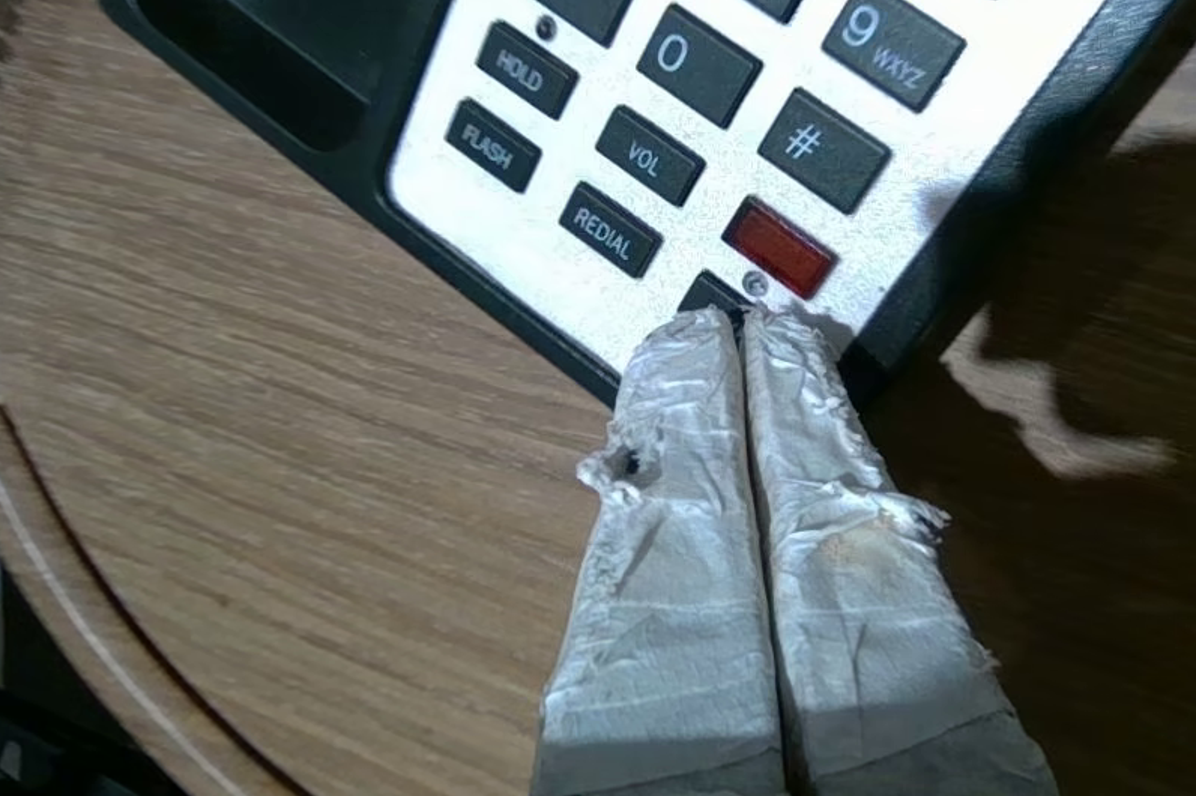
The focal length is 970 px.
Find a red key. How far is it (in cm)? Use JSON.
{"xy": [782, 245], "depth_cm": 12.1}
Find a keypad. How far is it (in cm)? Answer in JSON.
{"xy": [738, 23], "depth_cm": 11.4}
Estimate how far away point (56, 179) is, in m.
0.205
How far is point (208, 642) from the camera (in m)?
0.221
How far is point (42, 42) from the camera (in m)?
0.198
